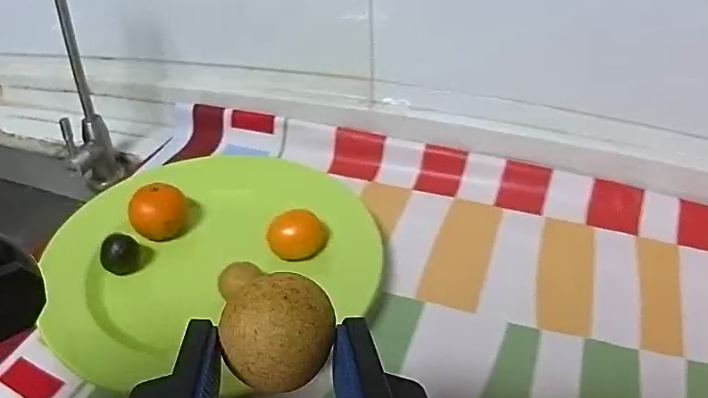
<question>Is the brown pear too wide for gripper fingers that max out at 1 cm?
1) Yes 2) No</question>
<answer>1</answer>
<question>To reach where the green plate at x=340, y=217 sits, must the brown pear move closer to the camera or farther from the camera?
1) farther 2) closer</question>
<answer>1</answer>
